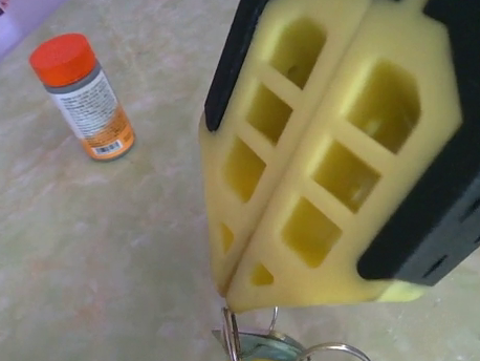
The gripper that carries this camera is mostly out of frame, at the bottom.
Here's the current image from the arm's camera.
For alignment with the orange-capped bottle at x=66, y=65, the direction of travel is left.
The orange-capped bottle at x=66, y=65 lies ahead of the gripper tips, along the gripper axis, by 28 centimeters.
